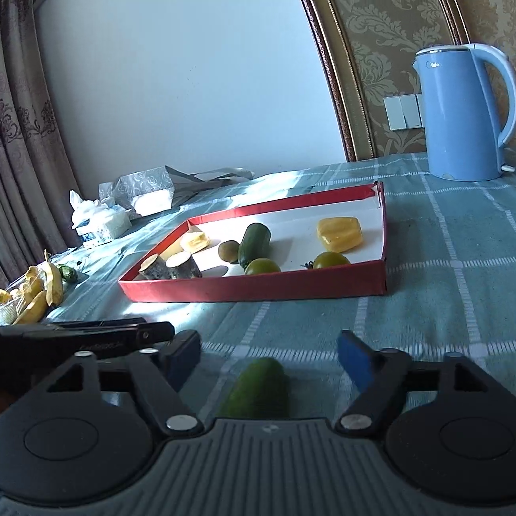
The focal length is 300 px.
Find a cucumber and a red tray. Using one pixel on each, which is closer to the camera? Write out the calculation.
Cucumber: pixel (255, 242), depth ~ 33.5 cm
Red tray: pixel (363, 276), depth ~ 22.9 cm
Depths: 22.9 < 33.5
Closer: red tray
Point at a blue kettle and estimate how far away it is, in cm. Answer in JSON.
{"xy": [467, 140], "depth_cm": 36.7}
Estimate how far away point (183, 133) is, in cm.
93.3
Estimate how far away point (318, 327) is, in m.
0.228
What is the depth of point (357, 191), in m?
0.378
